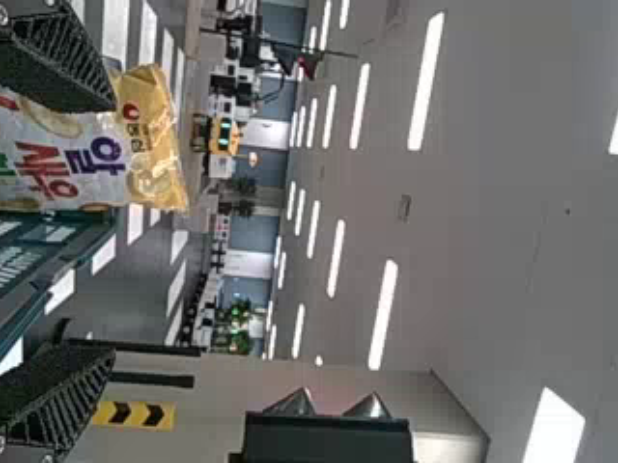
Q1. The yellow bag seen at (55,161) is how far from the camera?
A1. Approx. 0.372 metres.

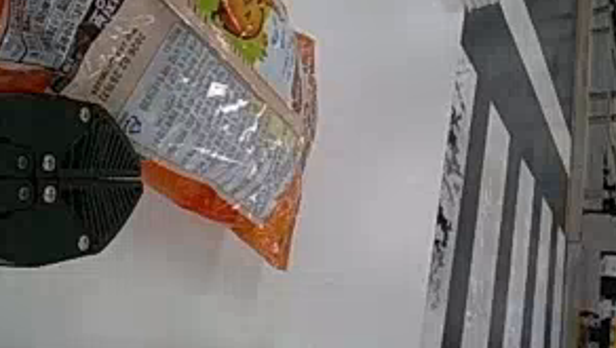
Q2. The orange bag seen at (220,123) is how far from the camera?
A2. Approx. 0.221 metres.

